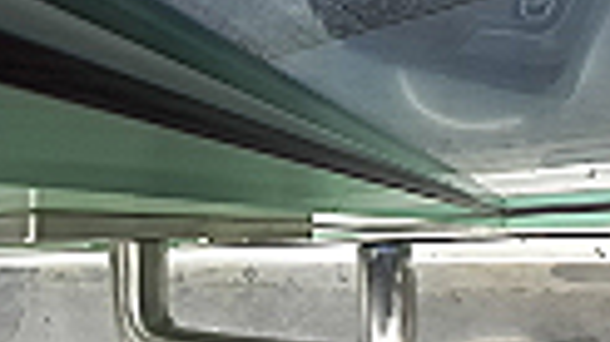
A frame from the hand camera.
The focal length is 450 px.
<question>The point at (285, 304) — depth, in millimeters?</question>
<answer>The point at (285, 304) sits about 1330mm away.</answer>
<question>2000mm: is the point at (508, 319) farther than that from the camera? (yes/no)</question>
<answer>no</answer>
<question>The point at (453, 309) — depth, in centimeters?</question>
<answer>About 106.9cm.</answer>
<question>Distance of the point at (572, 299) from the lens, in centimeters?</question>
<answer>It's about 93.7cm away.</answer>
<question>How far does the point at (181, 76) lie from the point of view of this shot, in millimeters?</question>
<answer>92mm, roughly.</answer>
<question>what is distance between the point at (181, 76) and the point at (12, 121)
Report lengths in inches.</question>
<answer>Close to 1.2in.</answer>
